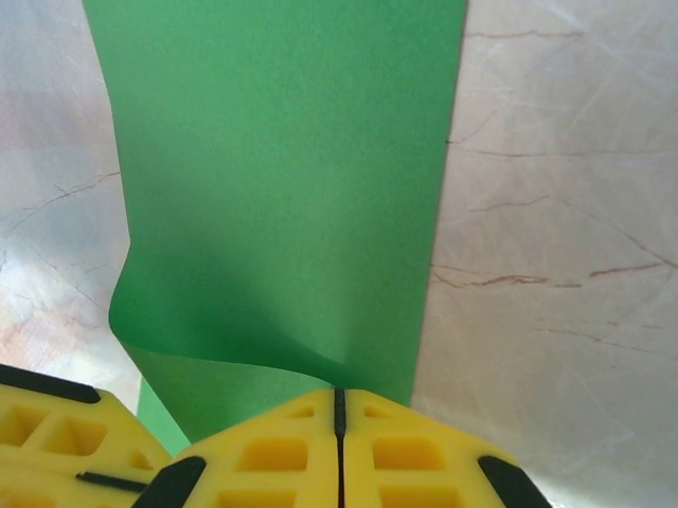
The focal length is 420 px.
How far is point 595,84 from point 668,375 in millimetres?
48

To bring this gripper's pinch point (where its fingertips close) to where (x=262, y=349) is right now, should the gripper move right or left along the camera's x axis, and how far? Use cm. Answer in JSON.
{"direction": "left", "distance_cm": 2.1}

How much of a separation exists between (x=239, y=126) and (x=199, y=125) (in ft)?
0.043

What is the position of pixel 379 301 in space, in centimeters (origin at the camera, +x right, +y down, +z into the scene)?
(1.0, 1.0, 9.1)

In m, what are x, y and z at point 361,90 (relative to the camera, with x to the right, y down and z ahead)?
(0.005, -0.031, 0.079)

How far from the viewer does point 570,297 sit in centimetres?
7.1

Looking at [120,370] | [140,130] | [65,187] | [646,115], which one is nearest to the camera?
[646,115]

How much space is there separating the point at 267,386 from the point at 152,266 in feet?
0.175

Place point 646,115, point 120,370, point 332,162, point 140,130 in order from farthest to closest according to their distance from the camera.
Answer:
point 120,370, point 140,130, point 332,162, point 646,115

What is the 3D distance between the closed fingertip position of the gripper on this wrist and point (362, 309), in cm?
2.3

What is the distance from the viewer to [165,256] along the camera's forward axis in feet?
0.409

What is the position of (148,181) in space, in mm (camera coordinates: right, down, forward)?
(-54, -21, 120)

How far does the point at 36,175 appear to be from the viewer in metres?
0.154

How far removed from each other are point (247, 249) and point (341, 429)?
0.052m

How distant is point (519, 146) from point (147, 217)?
10.4cm

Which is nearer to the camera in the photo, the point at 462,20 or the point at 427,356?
the point at 462,20

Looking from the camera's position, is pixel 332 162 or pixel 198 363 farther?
pixel 198 363

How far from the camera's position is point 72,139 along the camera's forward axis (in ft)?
0.442

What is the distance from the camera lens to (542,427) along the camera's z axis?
0.081 m

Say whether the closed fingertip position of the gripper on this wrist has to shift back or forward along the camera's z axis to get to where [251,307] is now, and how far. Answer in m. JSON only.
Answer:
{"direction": "forward", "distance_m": 0.019}

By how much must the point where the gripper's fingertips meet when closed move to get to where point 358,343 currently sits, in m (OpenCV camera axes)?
(0.004, -0.015, 0.004)

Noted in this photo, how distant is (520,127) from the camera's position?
67 millimetres

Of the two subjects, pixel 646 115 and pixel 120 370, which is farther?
pixel 120 370

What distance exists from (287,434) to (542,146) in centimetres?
6.4

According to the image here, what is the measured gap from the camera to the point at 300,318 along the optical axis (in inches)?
4.09

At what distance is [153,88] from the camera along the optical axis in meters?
0.108

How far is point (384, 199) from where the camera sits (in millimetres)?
83
